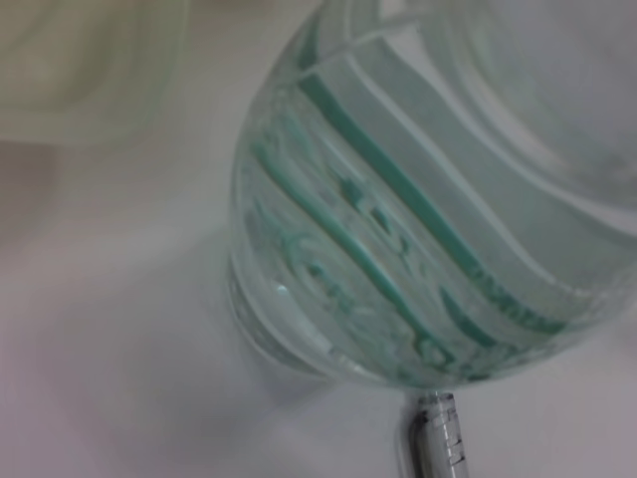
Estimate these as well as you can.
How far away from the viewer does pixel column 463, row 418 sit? Around 19.5cm.
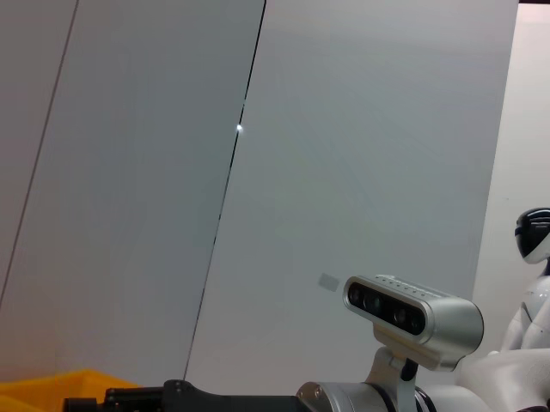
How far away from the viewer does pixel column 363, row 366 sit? Around 76.1cm.
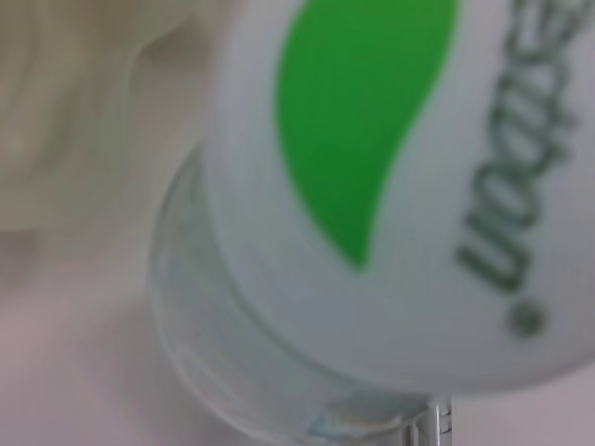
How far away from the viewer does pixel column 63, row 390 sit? Around 19.9cm.
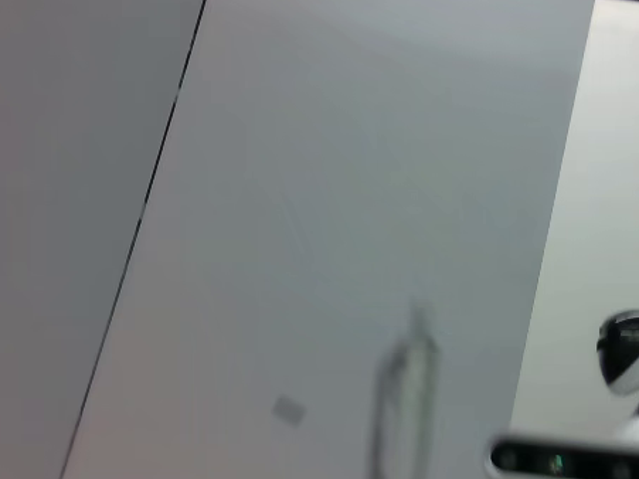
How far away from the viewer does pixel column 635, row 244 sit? Around 277.3cm.
